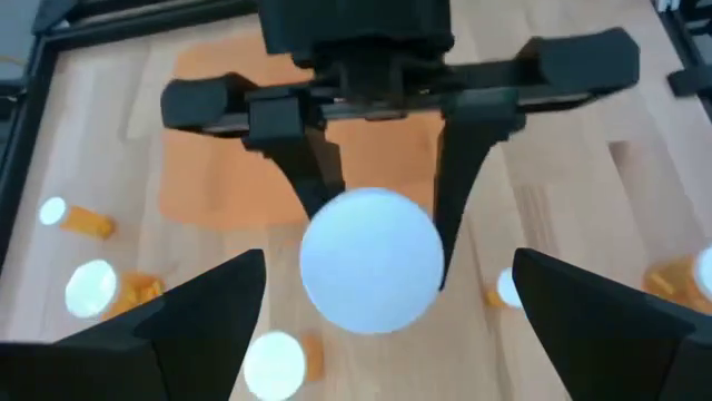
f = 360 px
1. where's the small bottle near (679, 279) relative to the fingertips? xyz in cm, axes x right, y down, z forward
(21.9, 3.4, 14.5)
